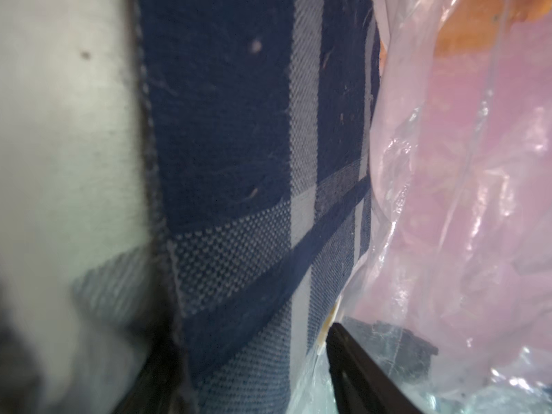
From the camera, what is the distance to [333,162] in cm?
14.4

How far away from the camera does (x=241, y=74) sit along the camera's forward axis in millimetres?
64

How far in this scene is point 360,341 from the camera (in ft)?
0.964

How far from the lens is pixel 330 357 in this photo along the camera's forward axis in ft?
0.306

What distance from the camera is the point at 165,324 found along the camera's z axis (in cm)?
7.5

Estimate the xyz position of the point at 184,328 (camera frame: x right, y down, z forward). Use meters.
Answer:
(-0.028, 0.035, 0.070)

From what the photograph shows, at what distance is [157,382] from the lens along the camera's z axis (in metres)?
0.068

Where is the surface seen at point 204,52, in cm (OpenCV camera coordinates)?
(-1.8, -3.6, 5.6)

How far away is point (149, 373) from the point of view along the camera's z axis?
0.216 feet

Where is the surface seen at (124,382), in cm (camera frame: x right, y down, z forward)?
(-4.3, 4.7, 6.3)

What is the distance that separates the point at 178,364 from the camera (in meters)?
0.072

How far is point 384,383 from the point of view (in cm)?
6.7
